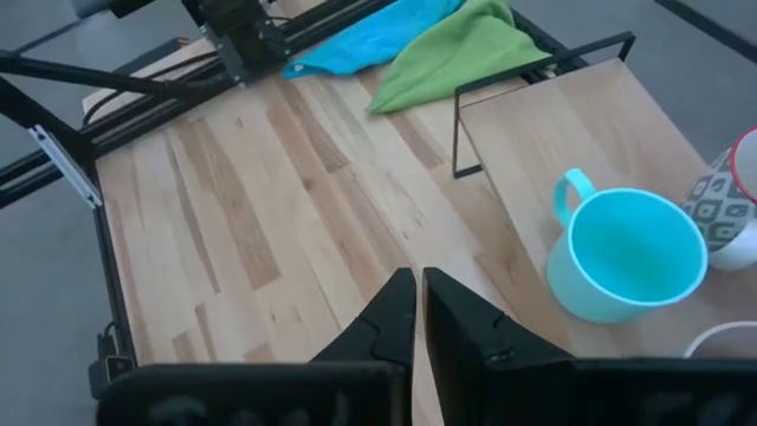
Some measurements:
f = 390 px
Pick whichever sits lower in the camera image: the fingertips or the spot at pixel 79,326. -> The spot at pixel 79,326 is lower in the camera image.
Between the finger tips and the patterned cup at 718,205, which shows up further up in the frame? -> In the frame, the patterned cup at 718,205 appears further up.
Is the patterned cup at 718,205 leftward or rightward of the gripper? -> Right for the patterned cup at 718,205.
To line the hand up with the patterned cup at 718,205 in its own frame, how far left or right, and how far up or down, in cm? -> To center the patterned cup at 718,205 on the tool axis, the gripper moves 23.6cm to the right and 3.4cm down.
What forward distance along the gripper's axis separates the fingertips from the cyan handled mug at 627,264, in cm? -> The cyan handled mug at 627,264 is 18.1cm ahead.
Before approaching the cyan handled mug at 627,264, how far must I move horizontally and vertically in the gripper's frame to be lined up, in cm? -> The alignment correction needed for the cyan handled mug at 627,264 in the tool frame is 19.0cm to the right and 9.0cm down.
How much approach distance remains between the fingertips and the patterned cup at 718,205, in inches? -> 6.6in or so.
